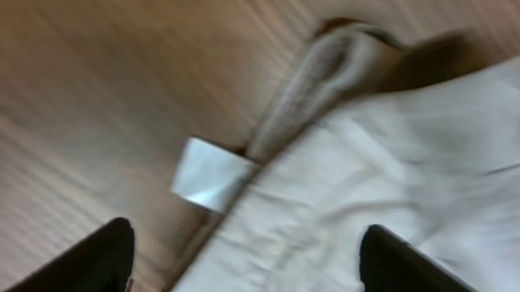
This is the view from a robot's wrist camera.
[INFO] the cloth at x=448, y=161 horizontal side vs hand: Right.
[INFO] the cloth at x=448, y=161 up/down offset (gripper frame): Down by 5.9 cm.
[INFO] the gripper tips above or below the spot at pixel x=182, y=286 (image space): Above.
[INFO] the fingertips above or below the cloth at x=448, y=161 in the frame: Below.
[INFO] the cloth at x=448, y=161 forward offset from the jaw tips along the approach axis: 12.5 cm.
